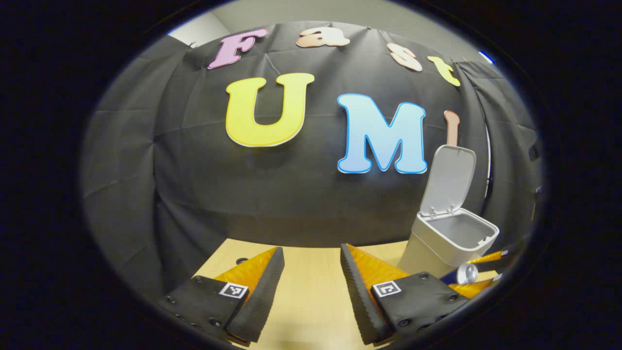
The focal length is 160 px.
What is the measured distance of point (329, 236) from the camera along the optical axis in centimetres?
60.0

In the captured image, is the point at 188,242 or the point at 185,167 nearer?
the point at 185,167

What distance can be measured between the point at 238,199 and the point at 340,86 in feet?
2.025

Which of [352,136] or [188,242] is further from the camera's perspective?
[188,242]

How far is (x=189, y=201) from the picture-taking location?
0.561 meters

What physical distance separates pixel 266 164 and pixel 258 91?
32.1cm

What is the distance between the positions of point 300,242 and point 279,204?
0.702ft

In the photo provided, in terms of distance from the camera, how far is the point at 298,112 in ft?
1.592

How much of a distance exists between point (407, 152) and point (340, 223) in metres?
0.405

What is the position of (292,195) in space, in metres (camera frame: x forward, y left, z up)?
(0.555, 0.065, -0.067)

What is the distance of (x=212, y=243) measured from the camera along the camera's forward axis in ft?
2.039

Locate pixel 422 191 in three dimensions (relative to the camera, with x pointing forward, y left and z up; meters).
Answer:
(0.504, -0.449, -0.057)

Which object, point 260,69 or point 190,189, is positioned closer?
point 260,69

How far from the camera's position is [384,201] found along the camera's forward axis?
0.560m

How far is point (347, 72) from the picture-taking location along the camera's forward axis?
44.8cm

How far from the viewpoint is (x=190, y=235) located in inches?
23.84

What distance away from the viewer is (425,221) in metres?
0.291

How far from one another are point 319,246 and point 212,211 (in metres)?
0.502

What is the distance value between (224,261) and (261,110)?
2.210 ft

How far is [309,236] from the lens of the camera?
23.58 inches

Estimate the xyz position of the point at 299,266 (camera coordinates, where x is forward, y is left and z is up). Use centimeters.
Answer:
(49.7, 4.2, -36.8)
